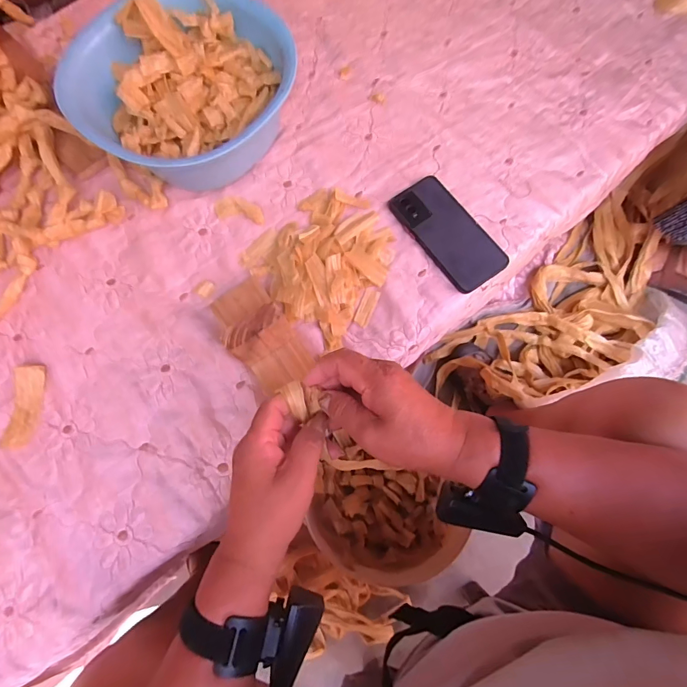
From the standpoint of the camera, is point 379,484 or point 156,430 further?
point 379,484

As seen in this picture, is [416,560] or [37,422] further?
[416,560]

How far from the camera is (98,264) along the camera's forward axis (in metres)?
0.54

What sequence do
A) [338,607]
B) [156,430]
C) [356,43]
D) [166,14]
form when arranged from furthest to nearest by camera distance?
1. [338,607]
2. [356,43]
3. [166,14]
4. [156,430]

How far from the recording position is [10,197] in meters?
0.56

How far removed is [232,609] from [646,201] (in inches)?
42.88

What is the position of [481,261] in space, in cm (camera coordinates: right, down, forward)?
(18.1, -10.5, 51.8)

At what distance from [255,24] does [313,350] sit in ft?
1.38

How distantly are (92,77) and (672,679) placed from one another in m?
0.77

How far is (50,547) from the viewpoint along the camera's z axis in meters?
0.45

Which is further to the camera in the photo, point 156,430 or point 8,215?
point 8,215

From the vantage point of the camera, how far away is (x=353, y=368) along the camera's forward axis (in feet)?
1.03

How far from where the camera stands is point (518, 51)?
2.018ft

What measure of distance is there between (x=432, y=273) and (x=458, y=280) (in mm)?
35

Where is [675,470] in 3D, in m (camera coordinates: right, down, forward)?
(0.241, 0.092, 0.281)

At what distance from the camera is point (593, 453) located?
304 millimetres

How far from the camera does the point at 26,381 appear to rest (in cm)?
48.7

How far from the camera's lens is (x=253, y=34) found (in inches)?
20.92

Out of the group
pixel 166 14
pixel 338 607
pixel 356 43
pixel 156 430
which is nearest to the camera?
pixel 156 430

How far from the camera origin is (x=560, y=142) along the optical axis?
0.57m

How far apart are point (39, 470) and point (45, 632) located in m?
0.17

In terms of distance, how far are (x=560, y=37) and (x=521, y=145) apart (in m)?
0.21

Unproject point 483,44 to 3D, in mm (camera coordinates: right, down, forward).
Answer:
(215, -456, 620)
